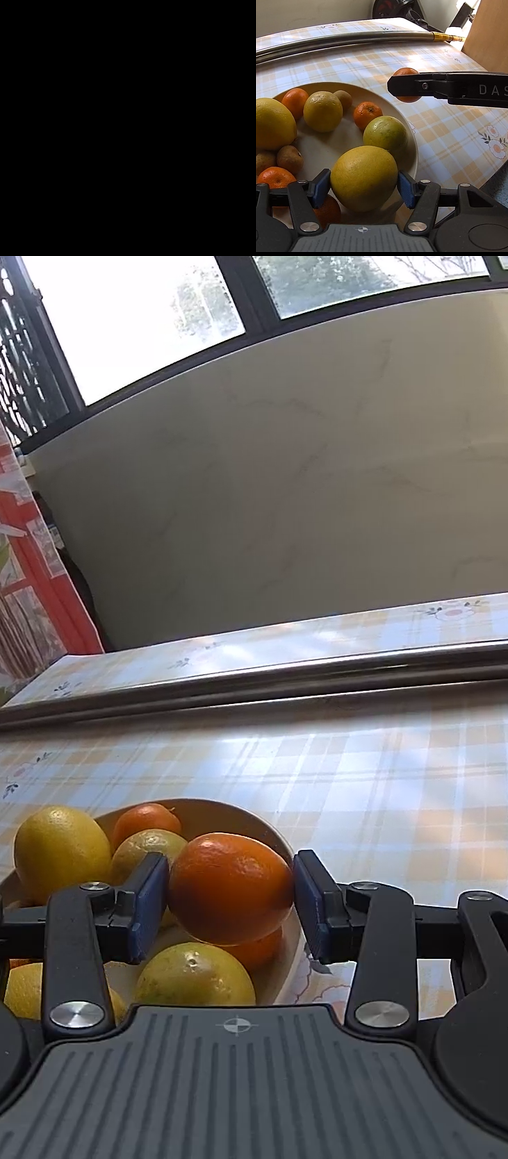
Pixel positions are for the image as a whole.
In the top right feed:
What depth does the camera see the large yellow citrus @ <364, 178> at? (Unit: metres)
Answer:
That's 0.113 metres.
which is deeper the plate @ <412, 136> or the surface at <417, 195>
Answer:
The plate @ <412, 136>, I'd say.
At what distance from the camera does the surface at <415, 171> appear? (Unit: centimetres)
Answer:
Looks like 17.3 centimetres.
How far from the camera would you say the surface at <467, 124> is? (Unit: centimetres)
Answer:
Roughly 28.1 centimetres.
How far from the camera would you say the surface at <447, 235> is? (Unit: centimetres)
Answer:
I'd say 5.4 centimetres.
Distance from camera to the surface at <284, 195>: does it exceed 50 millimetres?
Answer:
Yes
